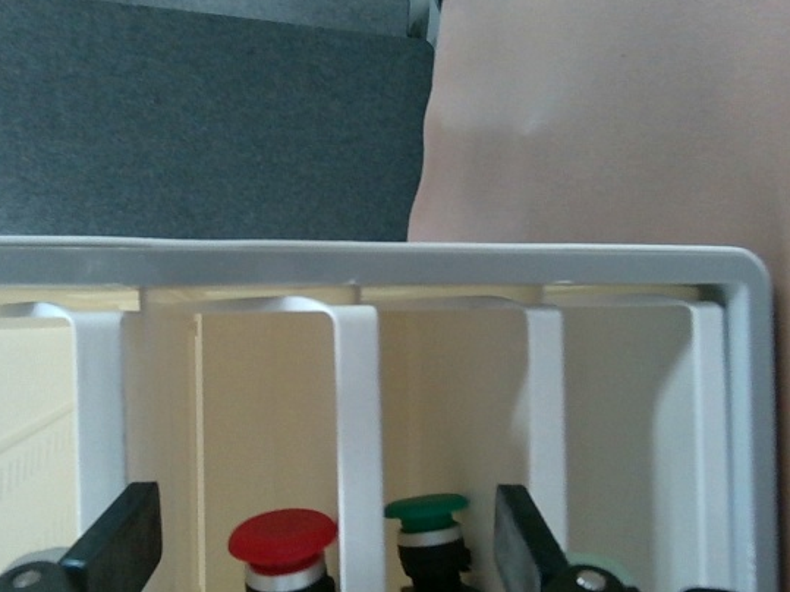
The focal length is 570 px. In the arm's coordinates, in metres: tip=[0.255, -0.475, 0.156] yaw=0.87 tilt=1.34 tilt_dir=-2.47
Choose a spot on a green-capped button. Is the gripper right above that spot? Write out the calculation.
Green-capped button: pixel (427, 516)
Where the gripper would land: (365, 512)
Gap right in the picture ≈ -0.069 m, ignoring height (the point only appears right of the landing spot because of the viewpoint)
Gap up in the picture ≈ -0.022 m
Picture right, in the arm's axes = (cos(yaw), sin(yaw)) = (cos(0.87), sin(0.87)) = (0.645, 0.764)
Picture up, in the arm's axes = (-sin(yaw), cos(yaw)) = (-0.764, 0.645)
Move = gap right × picture right + gap up × picture up = -0.069 × (0.645, 0.764) + (-0.022) × (-0.764, 0.645) = (-0.028, -0.067) m
New position = tip + move = (0.255, -0.475) + (-0.028, -0.067) = (0.227, -0.542) m
Length of the move = √((-0.028)² + (-0.067)²) = 0.073 m
Lined up (within 0.02 m)? 0.073 ≥ 0.02, so no
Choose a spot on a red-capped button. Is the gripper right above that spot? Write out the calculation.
Red-capped button: pixel (282, 544)
Where the gripper would land: (365, 512)
Gap right in the picture ≈ -0.047 m
Gap up in the picture ≈ -0.022 m
Picture right, in the arm's axes = (cos(yaw), sin(yaw)) = (cos(0.87), sin(0.87)) = (0.645, 0.764)
Picture up, in the arm's axes = (-sin(yaw), cos(yaw)) = (-0.764, 0.645)
Move = gap right × picture right + gap up × picture up = -0.047 × (0.645, 0.764) + (-0.022) × (-0.764, 0.645) = (-0.014, -0.050) m
New position = tip + move = (0.255, -0.475) + (-0.014, -0.050) = (0.241, -0.525) m
Length of the move = √((-0.014)² + (-0.050)²) = 0.052 m
Lined up (within 0.02 m)? 0.052 ≥ 0.02, so no
